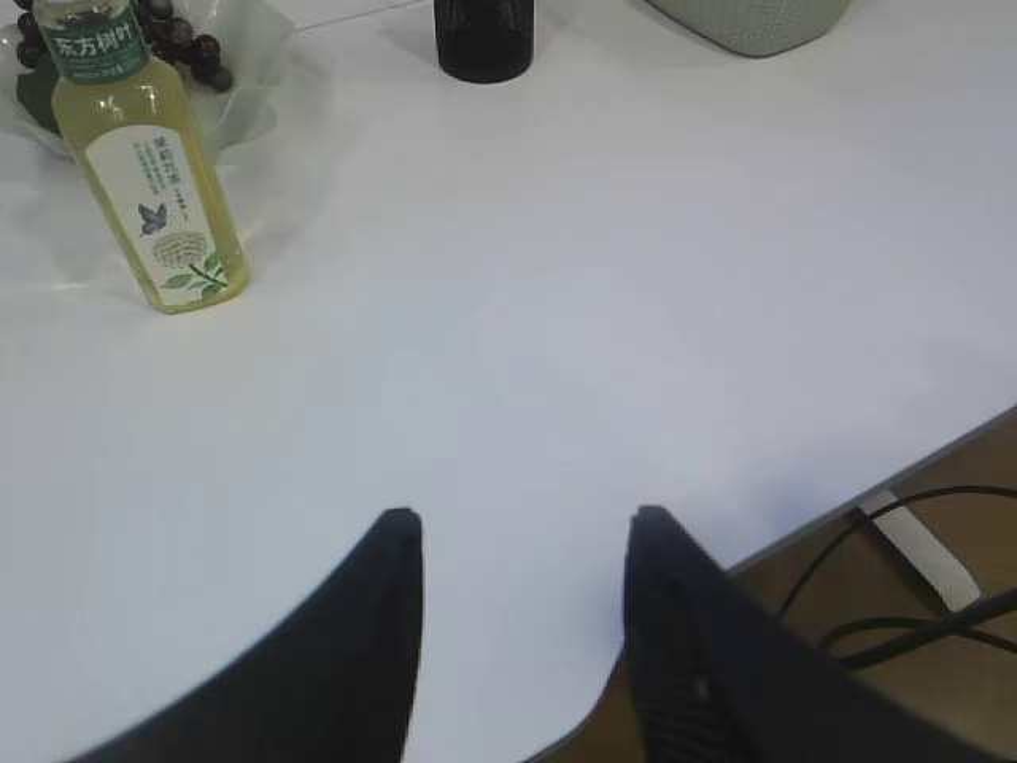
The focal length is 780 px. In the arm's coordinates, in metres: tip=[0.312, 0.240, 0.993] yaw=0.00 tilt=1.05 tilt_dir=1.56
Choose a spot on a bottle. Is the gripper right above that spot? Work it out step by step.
Bottle: at (121, 107)
Where the gripper would land: below the picture
Gap right in the picture ≈ -0.186 m
Gap up in the picture ≈ 0.271 m
Picture right, in the arm's axes = (cos(yaw), sin(yaw)) = (cos(0.00), sin(0.00)) = (1.000, 0.000)
Picture up, in the arm's axes = (-sin(yaw), cos(yaw)) = (0.000, 1.000)
Move = gap right × picture right + gap up × picture up = -0.186 × (1.000, 0.000) + 0.271 × (0.000, 1.000) = (-0.186, 0.271) m
Target = tip + move = (0.312, 0.240) + (-0.186, 0.271) = (0.126, 0.511) m
Length of the move = √((-0.186)² + 0.271²) = 0.329 m
Lined up (within 0.02 m)? 0.329 ≥ 0.02, so no
